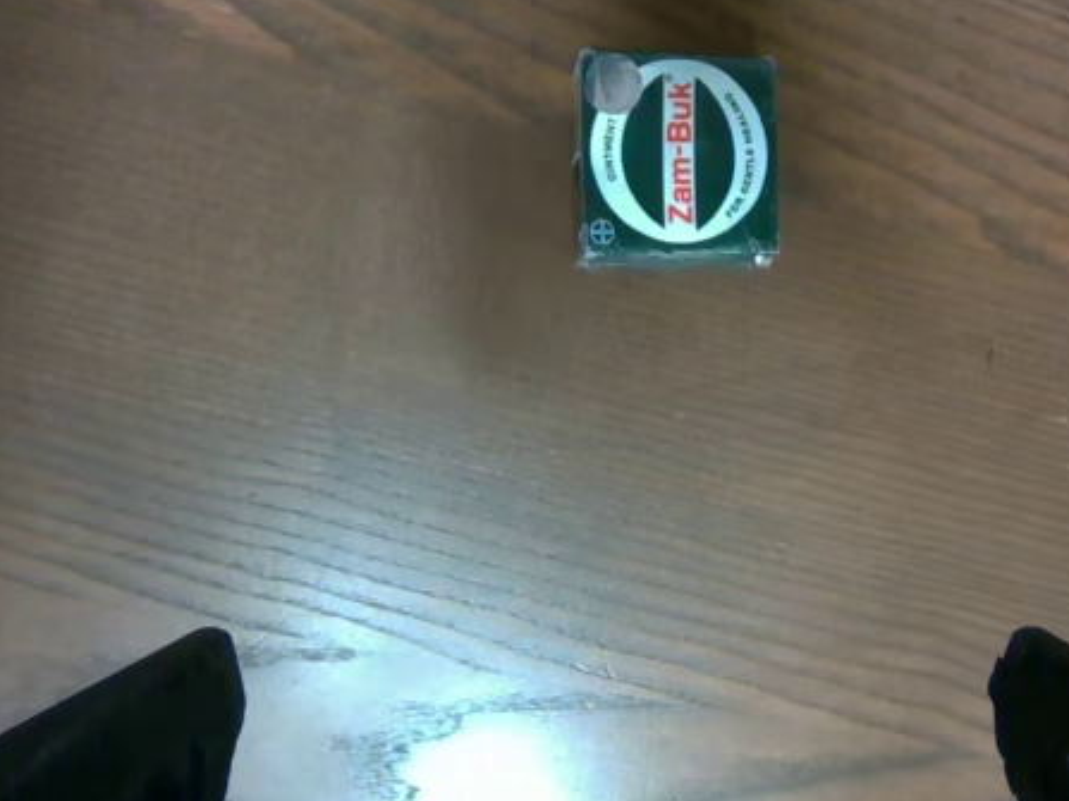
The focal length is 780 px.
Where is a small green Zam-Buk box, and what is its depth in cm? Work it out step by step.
Position in the image: (680, 111)
Edges: (677, 56), (677, 264)
Size in the image = 264 − 56 = 208 px
Actual size ≈ 6.3 cm
Distance from the camera = focal length × actual size ÷ size in the image = 780 × 6.3 ÷ 208 = 23.6 cm
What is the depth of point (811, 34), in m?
0.268
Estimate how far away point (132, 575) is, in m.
0.243
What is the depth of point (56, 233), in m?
0.237
